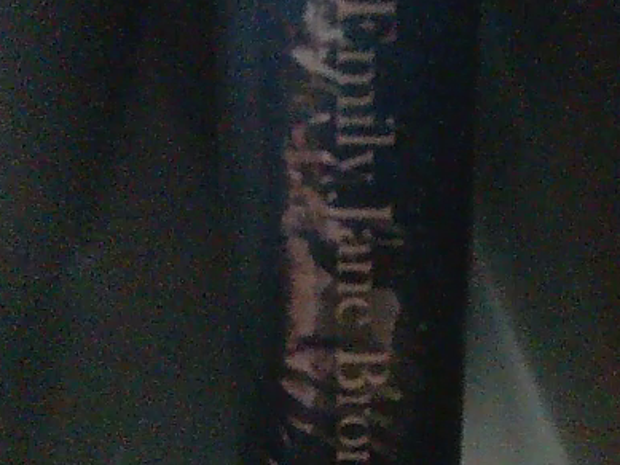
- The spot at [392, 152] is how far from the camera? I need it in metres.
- about 0.051 metres
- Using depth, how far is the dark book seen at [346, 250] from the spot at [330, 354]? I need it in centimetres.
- about 0.9 centimetres
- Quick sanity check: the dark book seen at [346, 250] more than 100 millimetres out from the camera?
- no
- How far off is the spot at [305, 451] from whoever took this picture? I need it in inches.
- about 2.1 inches
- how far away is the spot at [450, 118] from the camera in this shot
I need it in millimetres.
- about 53 millimetres
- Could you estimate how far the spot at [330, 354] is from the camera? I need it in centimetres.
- about 5.2 centimetres
